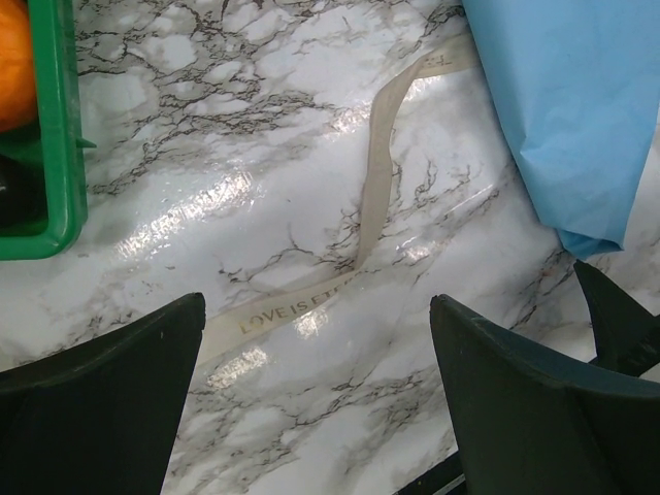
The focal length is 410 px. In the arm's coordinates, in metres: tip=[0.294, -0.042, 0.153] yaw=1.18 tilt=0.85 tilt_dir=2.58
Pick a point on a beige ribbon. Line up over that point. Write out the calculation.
Beige ribbon: pixel (245, 322)
Going straight down, the gripper lands at: (286, 271)
Gap right in the image ≈ -0.029 m
Gap up in the image ≈ -0.036 m
Image right, in the arm's axes = (cos(yaw), sin(yaw)) = (cos(1.18), sin(1.18)) = (0.381, 0.925)
Image up, in the arm's axes = (-sin(yaw), cos(yaw)) = (-0.925, 0.381)
Move = gap right × image right + gap up × image up = -0.029 × (0.381, 0.925) + (-0.036) × (-0.925, 0.381) = (0.022, -0.041) m
New position = tip + move = (0.294, -0.042) + (0.022, -0.041) = (0.316, -0.083) m
Distance to move = √(0.022² + (-0.041)²) = 0.047 m
Lined up already (within 0.02 m)? 0.047 ≥ 0.02, so no
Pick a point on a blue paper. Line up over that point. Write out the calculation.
Blue paper: pixel (571, 66)
Going straight down, the gripper lands at: (286, 271)
Gap right in the image ≈ 0.189 m
Gap up in the image ≈ 0.140 m
Image right, in the arm's axes = (cos(yaw), sin(yaw)) = (cos(1.18), sin(1.18)) = (0.381, 0.925)
Image up, in the arm's axes = (-sin(yaw), cos(yaw)) = (-0.925, 0.381)
Move = gap right × image right + gap up × image up = 0.189 × (0.381, 0.925) + 0.140 × (-0.925, 0.381) = (-0.057, 0.228) m
New position = tip + move = (0.294, -0.042) + (-0.057, 0.228) = (0.237, 0.186) m
Distance to move = √((-0.057)² + 0.228²) = 0.235 m
Lined up already (within 0.02 m)? 0.235 ≥ 0.02, so no
